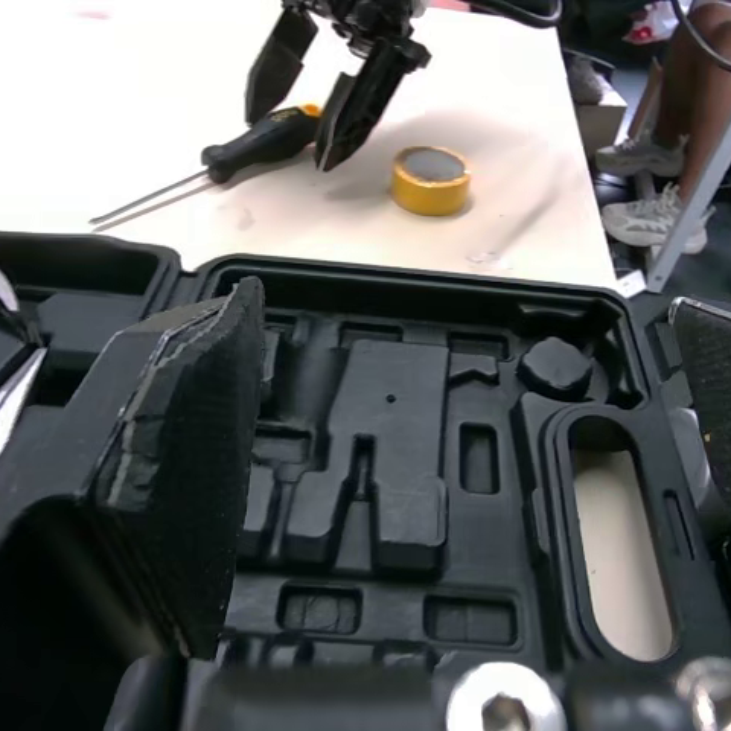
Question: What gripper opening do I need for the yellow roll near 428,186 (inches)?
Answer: 1.9in.

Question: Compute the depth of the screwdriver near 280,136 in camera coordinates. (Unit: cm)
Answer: 37.4cm.

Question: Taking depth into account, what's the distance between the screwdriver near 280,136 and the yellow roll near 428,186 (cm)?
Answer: 10.1cm.

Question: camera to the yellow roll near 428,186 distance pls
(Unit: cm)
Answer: 35.9cm.

